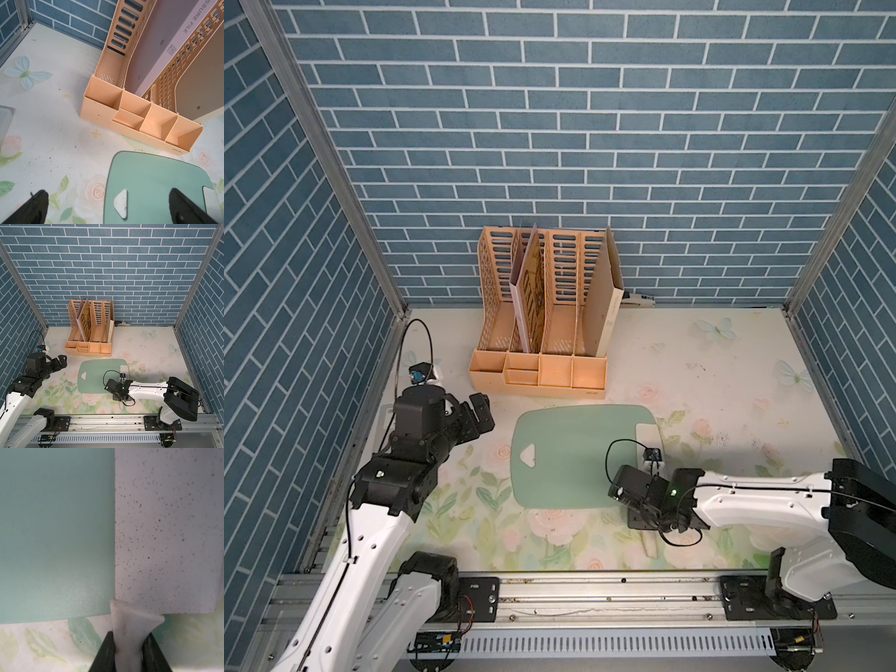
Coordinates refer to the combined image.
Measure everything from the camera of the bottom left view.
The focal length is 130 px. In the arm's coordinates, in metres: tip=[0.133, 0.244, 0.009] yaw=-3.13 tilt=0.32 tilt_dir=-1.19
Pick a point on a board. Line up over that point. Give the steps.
Board: at (22, 535)
Going straight down, the gripper lands at: (126, 634)
Offset right in the image ≈ -0.073 m
Offset up in the image ≈ 0.069 m
Image right, in the arm's axes = (cos(yaw), sin(yaw)) = (cos(-3.13), sin(-3.13)) = (-1.000, -0.012)
Image up, in the arm's axes = (-sin(yaw), cos(yaw)) = (0.012, -1.000)
Move = offset right × image right + offset up × image up = -0.073 × (-1.000, -0.012) + 0.069 × (0.012, -1.000) = (0.074, -0.068) m
New position = tip + move = (0.133, 0.244) + (0.074, -0.068) = (0.207, 0.176) m
Distance to move = √(0.074² + (-0.068)²) = 0.100 m
Lined up before moving (within 0.02 m)? 0.100 ≥ 0.02, so no
